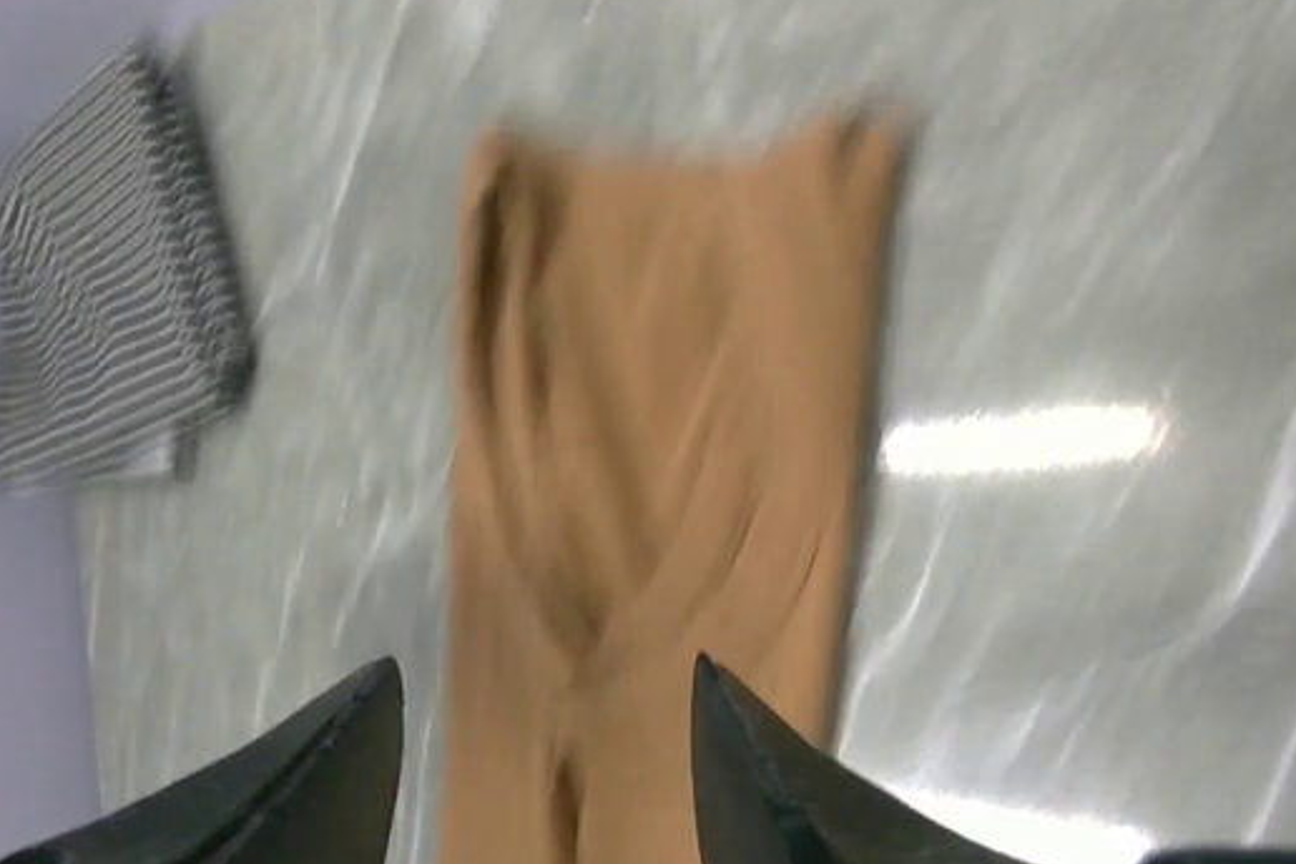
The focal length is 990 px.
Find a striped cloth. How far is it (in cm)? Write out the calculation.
Pixel: (124, 327)
Endpoints: (115, 56), (115, 478)
Span in pixels = 478 - 56 = 422 px
Real span ~ 23.9 cm
Distance = focal length * real span / span in pixels = 990 * 23.9 / 422 = 56.1 cm
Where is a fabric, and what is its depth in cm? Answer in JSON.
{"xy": [671, 317], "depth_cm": 33.3}
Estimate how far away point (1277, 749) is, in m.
0.23
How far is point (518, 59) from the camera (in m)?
0.38
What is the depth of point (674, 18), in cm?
33.0
